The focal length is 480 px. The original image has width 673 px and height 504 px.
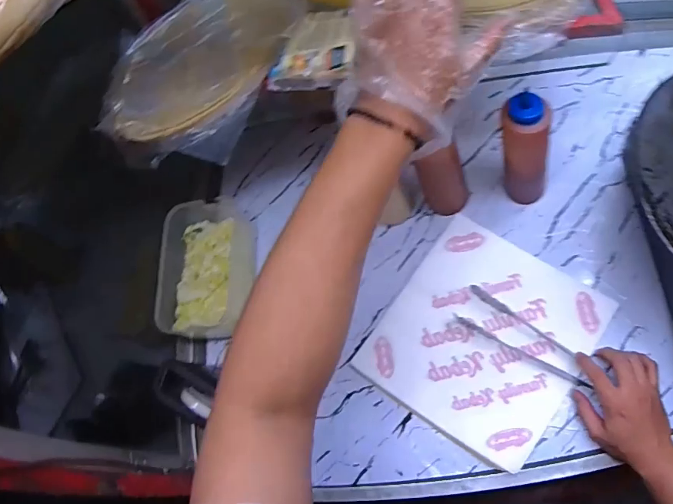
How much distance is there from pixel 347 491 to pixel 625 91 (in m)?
0.73

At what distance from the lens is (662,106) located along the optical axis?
1.419 ft

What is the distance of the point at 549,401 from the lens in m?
0.50

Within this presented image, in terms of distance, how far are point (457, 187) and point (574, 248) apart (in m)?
0.18

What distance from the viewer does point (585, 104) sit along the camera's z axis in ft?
2.08

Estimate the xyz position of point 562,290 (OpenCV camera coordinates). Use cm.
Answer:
(28.1, 5.2, 54.7)

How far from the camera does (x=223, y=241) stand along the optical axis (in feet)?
2.37

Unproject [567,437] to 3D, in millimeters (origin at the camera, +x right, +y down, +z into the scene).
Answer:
(259, 229, 483)

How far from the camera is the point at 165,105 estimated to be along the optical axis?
1.633ft

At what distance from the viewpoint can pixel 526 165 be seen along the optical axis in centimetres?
53.8

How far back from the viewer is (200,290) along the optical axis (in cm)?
69.9

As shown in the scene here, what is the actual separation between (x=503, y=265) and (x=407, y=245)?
136 mm

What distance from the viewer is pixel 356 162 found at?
0.34 metres

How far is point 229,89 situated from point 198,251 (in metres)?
0.32

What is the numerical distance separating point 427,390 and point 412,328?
0.08 meters

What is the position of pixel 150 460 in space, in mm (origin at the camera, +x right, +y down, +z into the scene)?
(-267, 270, 555)

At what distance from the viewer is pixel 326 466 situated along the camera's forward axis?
582 millimetres
